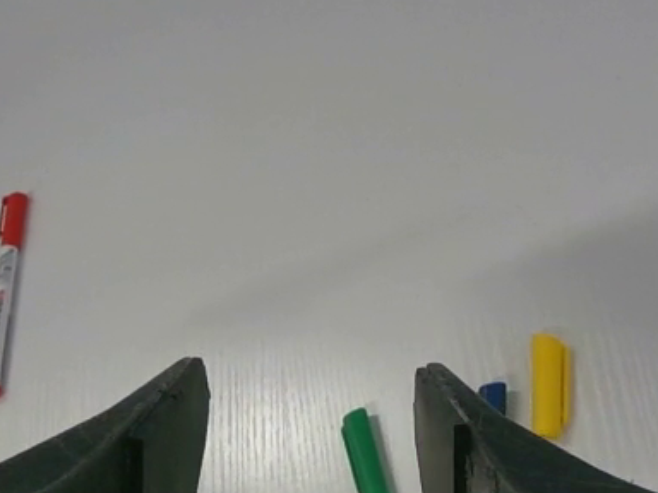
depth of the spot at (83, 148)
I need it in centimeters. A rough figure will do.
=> 46cm.
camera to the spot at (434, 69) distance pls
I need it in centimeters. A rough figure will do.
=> 37cm.
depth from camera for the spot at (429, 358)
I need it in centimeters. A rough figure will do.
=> 30cm.
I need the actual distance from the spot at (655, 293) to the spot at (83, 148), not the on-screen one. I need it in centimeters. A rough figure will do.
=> 36cm.
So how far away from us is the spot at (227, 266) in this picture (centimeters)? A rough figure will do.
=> 37cm.
